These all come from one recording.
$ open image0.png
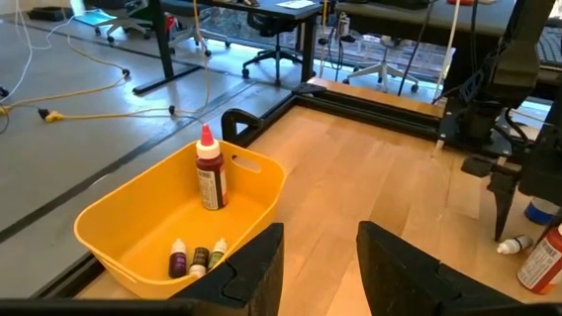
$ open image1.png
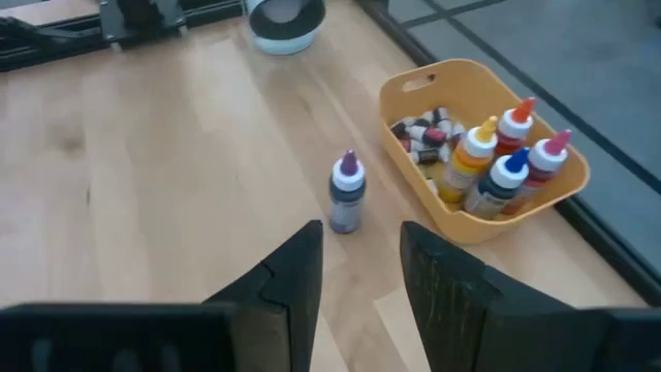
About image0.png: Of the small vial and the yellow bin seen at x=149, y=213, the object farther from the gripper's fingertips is the small vial.
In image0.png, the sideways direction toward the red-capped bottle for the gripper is left.
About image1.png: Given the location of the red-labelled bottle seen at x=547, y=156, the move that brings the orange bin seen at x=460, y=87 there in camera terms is 3.2 centimeters right, 9.9 centimeters down and 12.4 centimeters back.
